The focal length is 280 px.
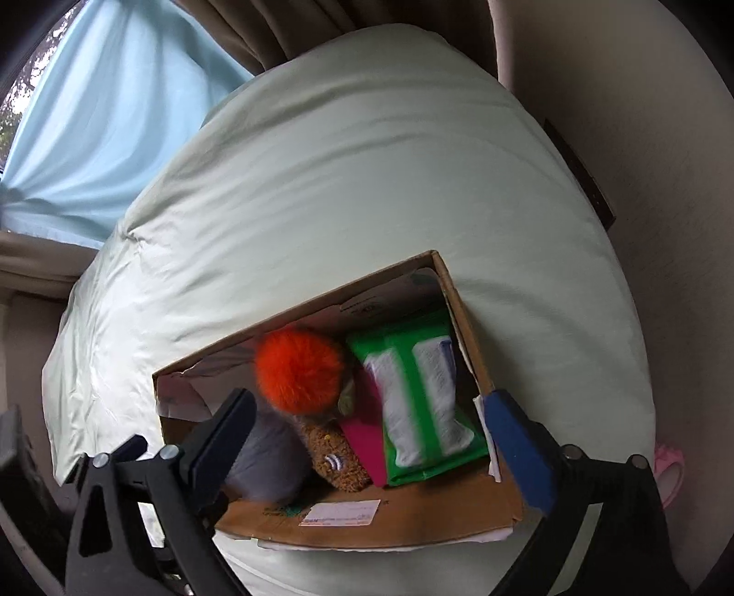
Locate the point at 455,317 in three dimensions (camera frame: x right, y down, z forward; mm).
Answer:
(44, 2, 136)

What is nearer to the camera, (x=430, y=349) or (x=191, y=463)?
(x=191, y=463)

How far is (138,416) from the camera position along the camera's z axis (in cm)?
41.2

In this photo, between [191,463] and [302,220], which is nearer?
[191,463]

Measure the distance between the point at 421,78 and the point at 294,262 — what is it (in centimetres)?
30.2

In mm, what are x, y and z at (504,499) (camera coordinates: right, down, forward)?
(81, 110, 126)

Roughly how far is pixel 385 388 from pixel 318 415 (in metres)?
0.063

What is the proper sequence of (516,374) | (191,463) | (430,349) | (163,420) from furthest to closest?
(163,420)
(516,374)
(430,349)
(191,463)

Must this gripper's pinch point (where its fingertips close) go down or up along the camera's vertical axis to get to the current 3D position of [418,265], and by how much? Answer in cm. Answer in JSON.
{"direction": "up", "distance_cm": 6.3}

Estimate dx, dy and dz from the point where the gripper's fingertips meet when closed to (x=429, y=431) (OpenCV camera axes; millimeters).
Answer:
(39, 39, 37)

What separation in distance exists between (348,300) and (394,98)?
29.7 cm

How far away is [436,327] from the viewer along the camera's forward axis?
18.6 cm

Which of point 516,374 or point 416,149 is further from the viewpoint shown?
point 416,149

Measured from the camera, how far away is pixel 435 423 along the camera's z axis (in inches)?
6.55

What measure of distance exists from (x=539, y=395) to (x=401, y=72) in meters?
0.423

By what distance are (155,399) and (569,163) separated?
73.9cm

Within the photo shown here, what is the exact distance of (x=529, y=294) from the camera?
0.207 m

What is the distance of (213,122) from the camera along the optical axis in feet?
1.227

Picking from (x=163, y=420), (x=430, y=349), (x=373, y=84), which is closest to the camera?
(x=430, y=349)

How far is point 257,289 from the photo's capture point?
32.0 centimetres

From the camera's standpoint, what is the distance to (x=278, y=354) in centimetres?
17.9

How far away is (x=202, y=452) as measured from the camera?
0.228ft

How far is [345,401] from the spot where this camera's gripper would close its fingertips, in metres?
0.063

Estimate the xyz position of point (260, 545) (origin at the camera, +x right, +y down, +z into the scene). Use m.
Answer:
(-0.092, 0.200, 0.169)

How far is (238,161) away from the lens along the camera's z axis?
374 mm

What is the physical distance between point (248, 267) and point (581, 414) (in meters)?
0.391

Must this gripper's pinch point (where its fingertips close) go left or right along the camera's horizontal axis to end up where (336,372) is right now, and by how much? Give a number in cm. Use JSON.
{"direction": "left", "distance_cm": 2.1}
